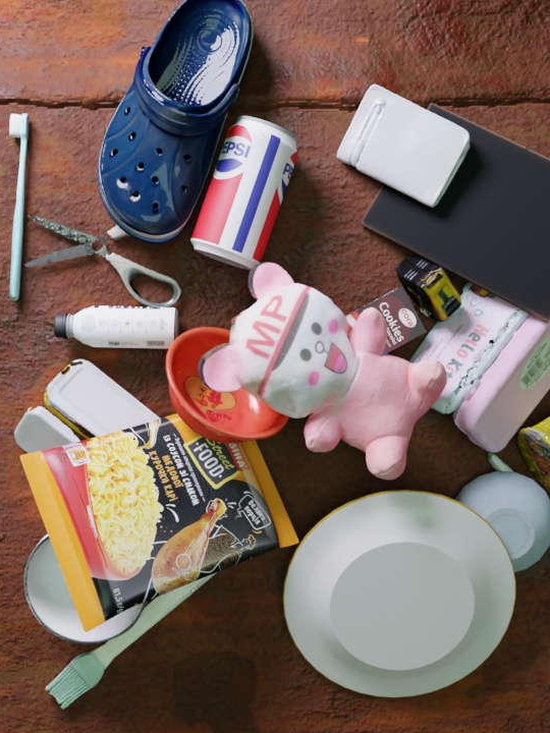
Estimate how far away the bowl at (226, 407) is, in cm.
88.6
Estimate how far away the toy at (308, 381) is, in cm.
86.4
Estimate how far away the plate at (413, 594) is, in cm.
91.1
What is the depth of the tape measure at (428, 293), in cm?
91.7
